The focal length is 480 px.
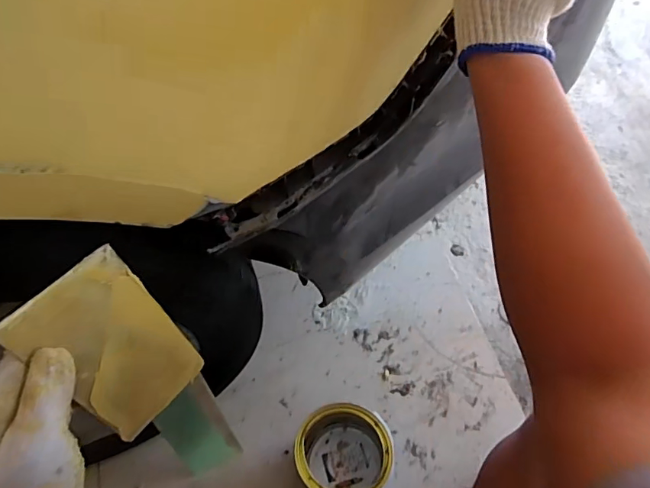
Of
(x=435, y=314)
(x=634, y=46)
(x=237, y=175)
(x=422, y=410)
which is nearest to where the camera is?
(x=237, y=175)

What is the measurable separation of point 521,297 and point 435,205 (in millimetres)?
350

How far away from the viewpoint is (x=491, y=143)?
0.336m

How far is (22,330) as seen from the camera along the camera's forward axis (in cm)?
30.6

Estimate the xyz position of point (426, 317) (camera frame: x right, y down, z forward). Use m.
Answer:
(0.224, 0.161, 1.049)

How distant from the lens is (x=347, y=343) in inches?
39.83

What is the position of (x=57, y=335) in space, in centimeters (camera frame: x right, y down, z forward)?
(-17.6, 6.1, 32.5)

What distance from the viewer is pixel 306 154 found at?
1.496 feet

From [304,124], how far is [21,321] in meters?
0.264

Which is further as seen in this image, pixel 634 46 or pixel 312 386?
pixel 634 46

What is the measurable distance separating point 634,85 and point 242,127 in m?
1.462

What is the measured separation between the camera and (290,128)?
1.421 feet

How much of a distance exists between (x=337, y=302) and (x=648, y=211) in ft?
2.670

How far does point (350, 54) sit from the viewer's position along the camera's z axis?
413mm

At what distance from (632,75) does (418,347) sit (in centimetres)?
111.6

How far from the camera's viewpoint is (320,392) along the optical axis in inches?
37.89

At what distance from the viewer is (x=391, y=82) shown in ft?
1.520

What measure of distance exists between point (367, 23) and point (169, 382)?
0.340 metres

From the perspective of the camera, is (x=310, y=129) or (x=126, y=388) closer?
(x=126, y=388)

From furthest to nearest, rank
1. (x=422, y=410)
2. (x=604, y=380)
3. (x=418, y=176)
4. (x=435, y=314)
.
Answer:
(x=435, y=314) → (x=422, y=410) → (x=418, y=176) → (x=604, y=380)

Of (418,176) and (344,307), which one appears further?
(344,307)

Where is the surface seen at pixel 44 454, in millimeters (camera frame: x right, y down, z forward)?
(-171, 128, 300)

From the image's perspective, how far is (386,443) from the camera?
76.4 cm
